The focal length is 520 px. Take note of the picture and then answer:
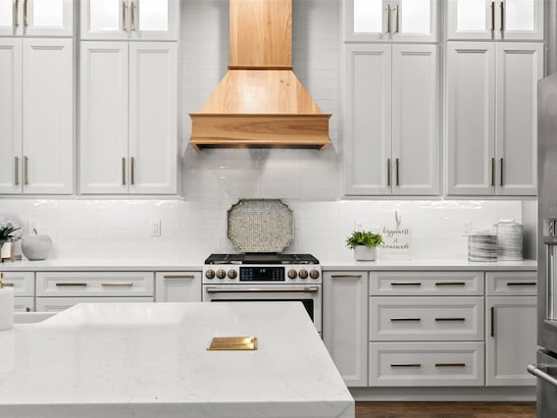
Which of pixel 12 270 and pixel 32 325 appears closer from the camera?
pixel 32 325

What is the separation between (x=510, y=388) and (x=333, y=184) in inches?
76.8

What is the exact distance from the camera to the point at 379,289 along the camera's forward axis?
3.58 meters

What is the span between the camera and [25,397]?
1.04 m

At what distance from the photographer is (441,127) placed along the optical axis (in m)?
3.82

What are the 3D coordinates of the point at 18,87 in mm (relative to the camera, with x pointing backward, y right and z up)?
(-3668, -1872, 871)

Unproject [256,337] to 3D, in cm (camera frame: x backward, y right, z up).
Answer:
(-156, -7, -39)

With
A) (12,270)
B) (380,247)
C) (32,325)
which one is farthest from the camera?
(380,247)

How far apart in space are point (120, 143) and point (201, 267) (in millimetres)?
1082

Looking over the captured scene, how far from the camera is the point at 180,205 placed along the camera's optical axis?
13.7 feet

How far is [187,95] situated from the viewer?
4.13 m

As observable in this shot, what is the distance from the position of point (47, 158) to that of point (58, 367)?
2.79 metres

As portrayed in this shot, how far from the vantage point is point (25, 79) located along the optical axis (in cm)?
367

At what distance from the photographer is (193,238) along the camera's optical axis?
164 inches

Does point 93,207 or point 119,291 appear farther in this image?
point 93,207

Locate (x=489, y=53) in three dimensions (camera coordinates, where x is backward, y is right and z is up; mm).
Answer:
(-3793, 1540, 1133)

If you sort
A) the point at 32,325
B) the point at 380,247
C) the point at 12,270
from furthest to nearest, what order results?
the point at 380,247
the point at 12,270
the point at 32,325

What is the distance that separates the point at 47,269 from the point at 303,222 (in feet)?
6.36

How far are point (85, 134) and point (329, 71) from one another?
1964 mm

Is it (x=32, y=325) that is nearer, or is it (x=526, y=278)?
(x=32, y=325)

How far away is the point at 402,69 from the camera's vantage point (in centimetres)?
380

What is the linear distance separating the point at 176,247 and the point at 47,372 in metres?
2.98

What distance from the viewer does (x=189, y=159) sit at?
13.6 feet
